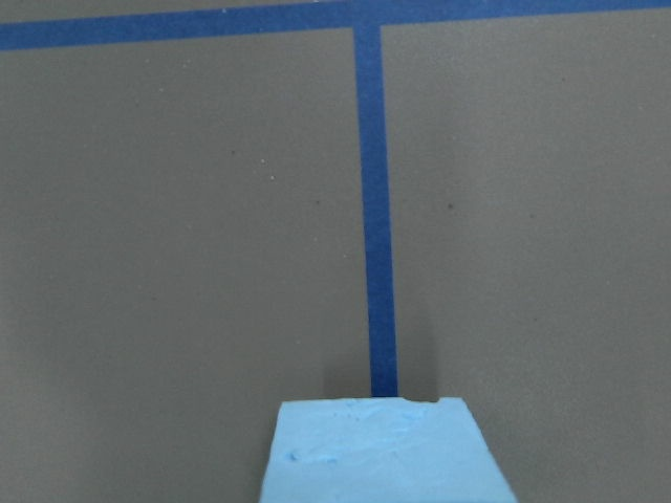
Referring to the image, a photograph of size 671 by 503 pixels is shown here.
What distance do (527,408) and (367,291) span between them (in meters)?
0.073

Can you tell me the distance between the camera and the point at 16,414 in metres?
0.180

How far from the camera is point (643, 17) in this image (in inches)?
6.82

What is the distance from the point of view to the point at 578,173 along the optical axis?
17.6cm

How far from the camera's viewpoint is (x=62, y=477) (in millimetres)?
181

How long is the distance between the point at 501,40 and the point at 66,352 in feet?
0.645

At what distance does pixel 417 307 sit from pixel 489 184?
2.04 inches

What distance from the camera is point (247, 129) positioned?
0.177 metres

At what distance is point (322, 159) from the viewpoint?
0.177 meters

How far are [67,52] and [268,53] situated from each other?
0.074 metres

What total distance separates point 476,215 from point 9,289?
175 millimetres

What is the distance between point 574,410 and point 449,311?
0.059 metres

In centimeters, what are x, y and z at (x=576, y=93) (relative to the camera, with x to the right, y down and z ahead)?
(8.7, -5.6, 17.5)

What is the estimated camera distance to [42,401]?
0.591 feet

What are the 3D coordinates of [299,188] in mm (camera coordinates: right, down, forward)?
(-13, -23, 177)

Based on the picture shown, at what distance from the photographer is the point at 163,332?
0.587 ft

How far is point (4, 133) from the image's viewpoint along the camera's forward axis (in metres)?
0.178

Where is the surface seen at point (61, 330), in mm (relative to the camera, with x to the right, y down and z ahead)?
(-102, 30, 179)
